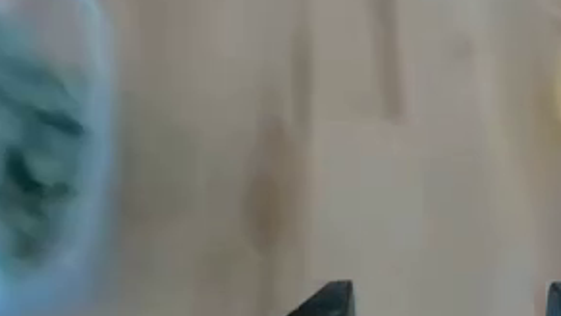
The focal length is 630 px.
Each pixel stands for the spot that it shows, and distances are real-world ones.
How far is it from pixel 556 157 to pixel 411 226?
0.254 feet

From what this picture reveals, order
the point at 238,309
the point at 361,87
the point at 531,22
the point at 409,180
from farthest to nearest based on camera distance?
the point at 531,22
the point at 361,87
the point at 409,180
the point at 238,309

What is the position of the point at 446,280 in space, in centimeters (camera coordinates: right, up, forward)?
(6.4, -4.7, 23.3)

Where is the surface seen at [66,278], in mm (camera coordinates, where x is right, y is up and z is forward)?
(-75, -44, 238)

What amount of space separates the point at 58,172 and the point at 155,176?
0.035 meters

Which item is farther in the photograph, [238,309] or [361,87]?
[361,87]

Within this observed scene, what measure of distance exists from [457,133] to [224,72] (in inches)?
4.27

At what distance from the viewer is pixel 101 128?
0.260 metres

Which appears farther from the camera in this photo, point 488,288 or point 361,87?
point 361,87

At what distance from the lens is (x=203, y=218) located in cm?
25.1

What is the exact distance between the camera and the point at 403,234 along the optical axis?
245mm

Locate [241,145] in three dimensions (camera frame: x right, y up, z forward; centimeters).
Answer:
(-1.5, 0.5, 27.0)

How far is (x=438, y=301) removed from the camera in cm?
22.8

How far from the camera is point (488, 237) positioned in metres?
0.242

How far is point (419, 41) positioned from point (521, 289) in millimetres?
134

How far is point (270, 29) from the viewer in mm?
308

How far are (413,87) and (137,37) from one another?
12.8 cm

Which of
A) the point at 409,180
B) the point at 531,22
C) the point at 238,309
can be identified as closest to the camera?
the point at 238,309

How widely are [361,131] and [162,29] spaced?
0.348 ft

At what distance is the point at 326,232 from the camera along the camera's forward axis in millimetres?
246

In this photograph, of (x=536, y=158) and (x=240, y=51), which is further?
(x=240, y=51)

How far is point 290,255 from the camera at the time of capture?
24.1 cm

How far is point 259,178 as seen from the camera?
26.2 centimetres
